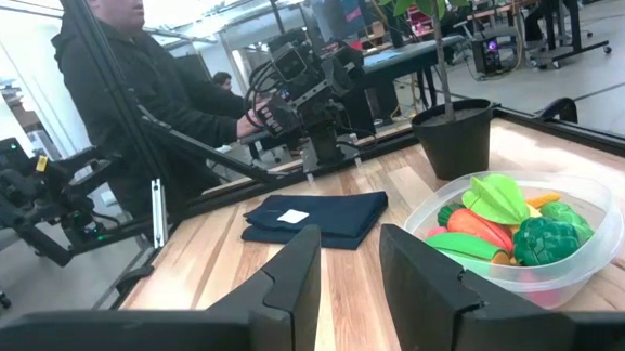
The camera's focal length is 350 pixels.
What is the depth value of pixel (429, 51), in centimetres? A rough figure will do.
approximately 115 centimetres
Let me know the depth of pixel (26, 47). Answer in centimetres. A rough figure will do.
approximately 348 centimetres
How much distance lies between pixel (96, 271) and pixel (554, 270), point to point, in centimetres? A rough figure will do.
approximately 343 centimetres
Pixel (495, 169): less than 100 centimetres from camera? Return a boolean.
true
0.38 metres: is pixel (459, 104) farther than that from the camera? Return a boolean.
true
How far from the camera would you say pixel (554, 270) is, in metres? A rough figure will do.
approximately 0.25 metres
